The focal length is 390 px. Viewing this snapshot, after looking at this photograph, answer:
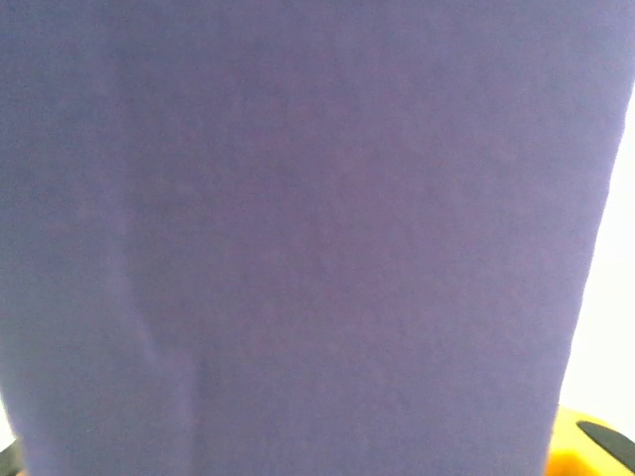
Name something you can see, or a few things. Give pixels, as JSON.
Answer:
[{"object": "paper box", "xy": [298, 238]}]

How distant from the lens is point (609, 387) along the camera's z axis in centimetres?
35.3

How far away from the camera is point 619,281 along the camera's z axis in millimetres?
300
